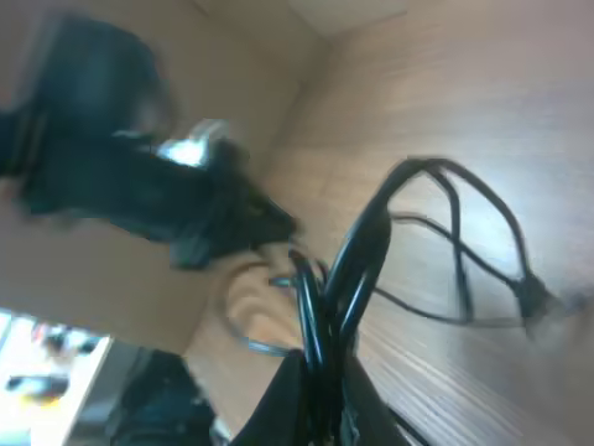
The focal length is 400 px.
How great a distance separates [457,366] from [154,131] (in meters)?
0.354

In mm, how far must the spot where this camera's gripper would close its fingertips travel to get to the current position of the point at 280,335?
573

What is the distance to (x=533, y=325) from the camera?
0.351 meters

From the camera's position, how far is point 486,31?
1.708 feet

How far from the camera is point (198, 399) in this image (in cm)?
206.9

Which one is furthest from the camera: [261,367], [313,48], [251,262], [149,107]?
[313,48]

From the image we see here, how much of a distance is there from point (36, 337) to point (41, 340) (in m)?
0.061

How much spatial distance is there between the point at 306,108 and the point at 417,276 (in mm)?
508

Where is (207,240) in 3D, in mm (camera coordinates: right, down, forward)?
(-67, 13, 308)

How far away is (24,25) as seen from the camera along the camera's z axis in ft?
2.200

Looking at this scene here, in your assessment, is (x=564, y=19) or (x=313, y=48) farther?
(x=313, y=48)

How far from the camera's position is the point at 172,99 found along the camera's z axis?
0.797m

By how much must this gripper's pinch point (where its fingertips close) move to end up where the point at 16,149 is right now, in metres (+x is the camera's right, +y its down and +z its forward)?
(-0.168, -0.077, 0.147)

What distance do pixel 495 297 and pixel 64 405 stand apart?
203.1 cm

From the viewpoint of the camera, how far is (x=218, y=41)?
81.4 centimetres

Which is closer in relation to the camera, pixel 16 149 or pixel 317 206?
pixel 16 149

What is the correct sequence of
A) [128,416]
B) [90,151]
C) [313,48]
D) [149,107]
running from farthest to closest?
[128,416] > [313,48] > [149,107] > [90,151]

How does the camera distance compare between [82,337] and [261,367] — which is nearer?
[261,367]

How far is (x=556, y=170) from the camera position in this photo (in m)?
0.383

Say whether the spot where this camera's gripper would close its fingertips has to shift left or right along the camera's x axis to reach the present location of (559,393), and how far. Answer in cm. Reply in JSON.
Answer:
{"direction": "right", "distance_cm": 21.2}

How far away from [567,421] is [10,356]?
237.8 cm

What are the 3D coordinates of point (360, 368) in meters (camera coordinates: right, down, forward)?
(0.013, 0.029, 0.079)

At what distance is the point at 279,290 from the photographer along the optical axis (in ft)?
2.285

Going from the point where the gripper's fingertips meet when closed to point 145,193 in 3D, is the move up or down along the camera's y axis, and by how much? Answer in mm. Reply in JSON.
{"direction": "up", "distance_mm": 54}

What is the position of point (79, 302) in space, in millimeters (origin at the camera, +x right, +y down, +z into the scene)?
(-409, 151, 783)

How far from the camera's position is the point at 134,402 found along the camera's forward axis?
201.3 cm

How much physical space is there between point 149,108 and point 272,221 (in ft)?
0.413
